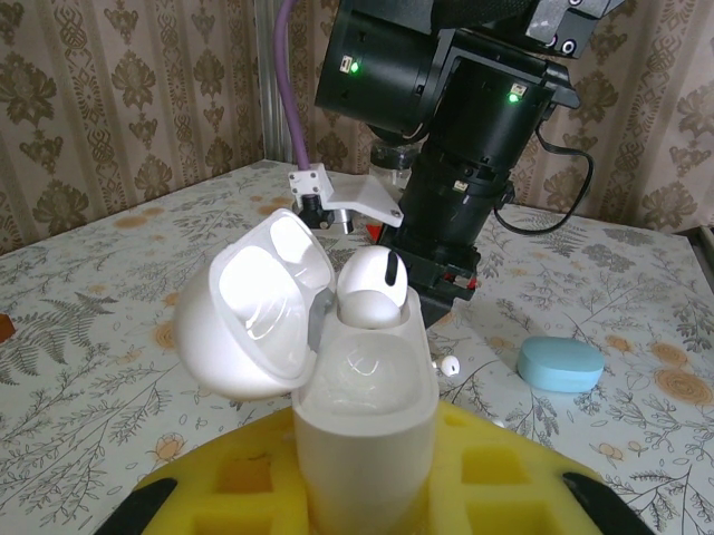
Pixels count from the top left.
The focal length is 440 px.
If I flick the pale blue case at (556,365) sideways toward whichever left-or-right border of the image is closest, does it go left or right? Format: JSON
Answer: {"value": "right"}
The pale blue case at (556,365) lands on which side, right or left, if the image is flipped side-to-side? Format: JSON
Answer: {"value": "left"}
